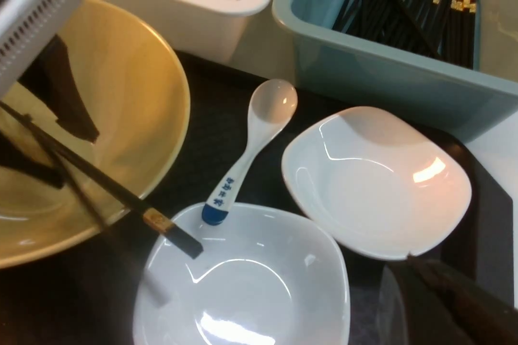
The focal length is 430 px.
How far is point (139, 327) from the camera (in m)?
0.253
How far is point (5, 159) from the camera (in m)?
0.253
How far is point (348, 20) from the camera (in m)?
0.473
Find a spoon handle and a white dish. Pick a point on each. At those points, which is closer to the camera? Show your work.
Spoon handle: pixel (224, 194), depth ≈ 30.1 cm
White dish: pixel (379, 186), depth ≈ 35.5 cm
Depths: 30.1 < 35.5
Answer: spoon handle
